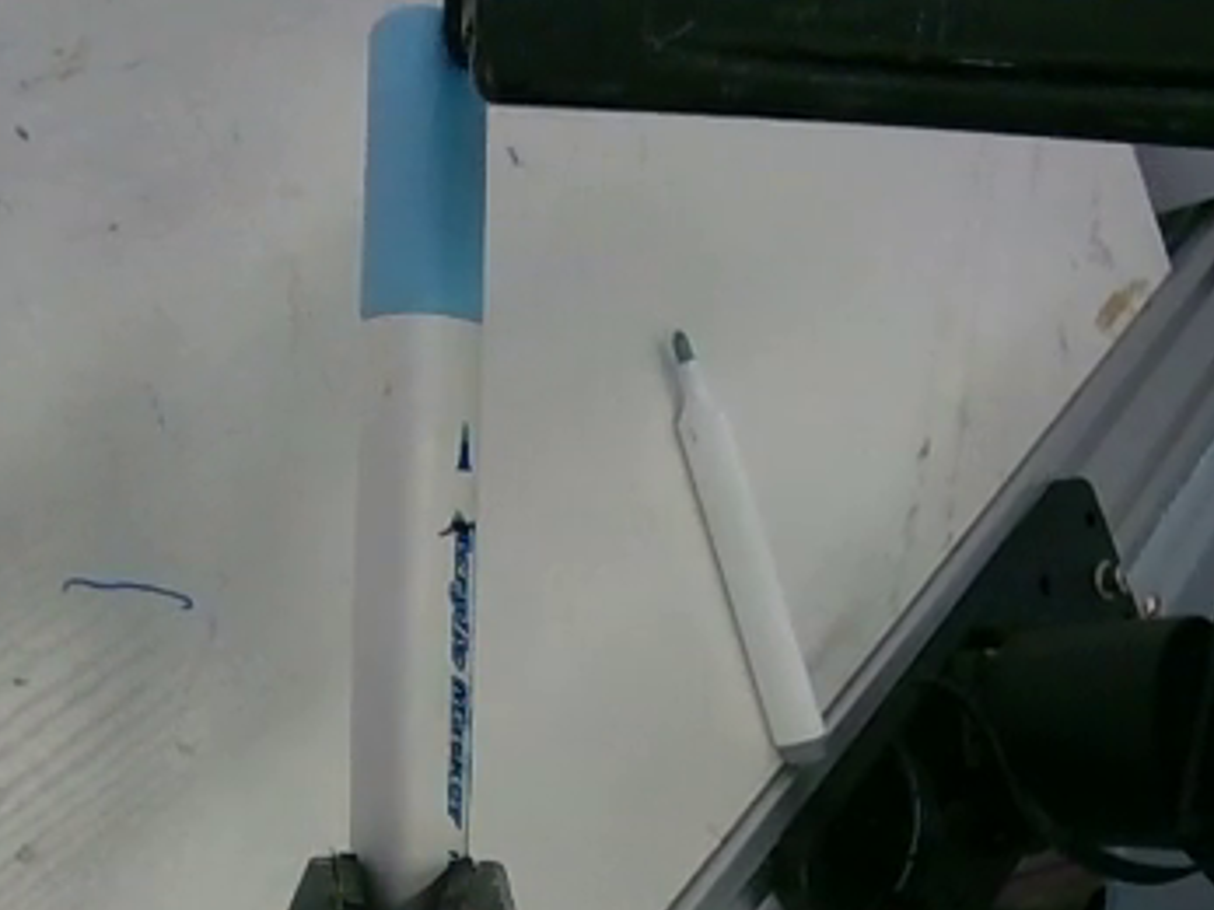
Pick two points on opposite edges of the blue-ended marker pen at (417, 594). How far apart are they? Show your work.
True size ≈ 1.2 cm
Edges: (353, 593), (472, 596)
Size in the image = √((472 - 353)² + (596 - 593)²) = 119 px
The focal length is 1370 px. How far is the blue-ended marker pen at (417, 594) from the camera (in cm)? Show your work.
Distance from the camera = focal length × true size / size in the image = 1370 × 1.2 / 119 = 13.8 cm
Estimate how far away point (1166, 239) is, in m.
0.55
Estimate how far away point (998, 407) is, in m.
0.44
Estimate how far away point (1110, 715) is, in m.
0.34
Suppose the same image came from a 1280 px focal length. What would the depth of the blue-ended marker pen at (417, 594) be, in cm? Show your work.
Distance from the camera = focal length × true size / size in the image = 1280 × 1.2 / 119 = 12.9 cm
